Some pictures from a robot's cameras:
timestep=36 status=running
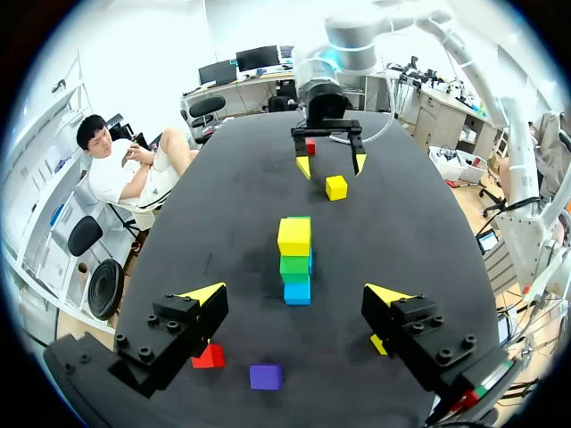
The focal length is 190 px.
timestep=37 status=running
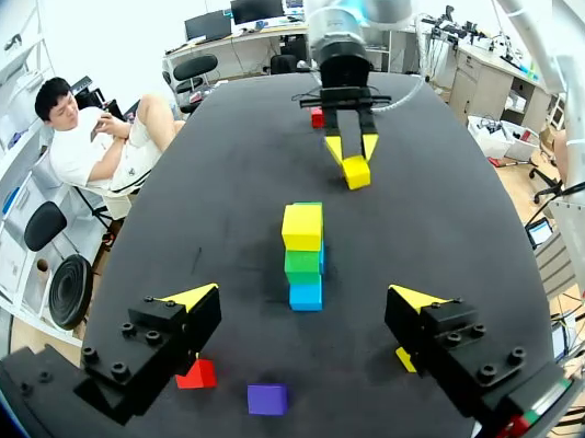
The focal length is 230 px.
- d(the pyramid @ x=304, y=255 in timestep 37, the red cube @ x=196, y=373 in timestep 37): 16 centimetres
